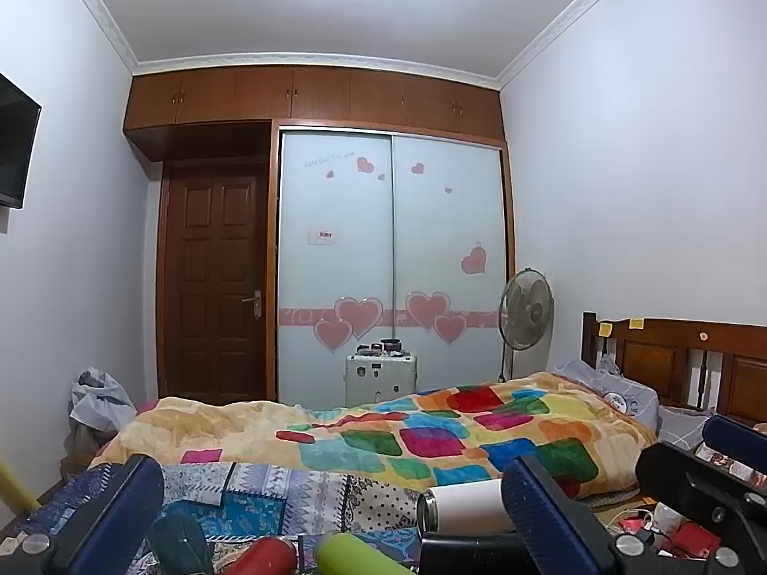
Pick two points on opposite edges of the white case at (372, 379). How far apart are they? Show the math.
True size ≈ 35.9 cm
Opposite edges: (345, 380), (416, 379)
Apparent size = sqrt((416 - 345)^2 + (380 - 379)^2) = 71 px
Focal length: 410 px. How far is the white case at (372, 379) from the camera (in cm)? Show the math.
Depth = focal length * true size / apparent size = 410 * 35.9 / 71 = 207.3 cm
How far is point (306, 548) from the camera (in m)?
0.491
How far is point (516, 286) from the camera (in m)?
1.893
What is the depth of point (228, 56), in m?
2.067
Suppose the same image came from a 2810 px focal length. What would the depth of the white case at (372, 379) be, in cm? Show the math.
Depth = focal length * true size / apparent size = 2810 * 35.9 / 71 = 1420.8 cm
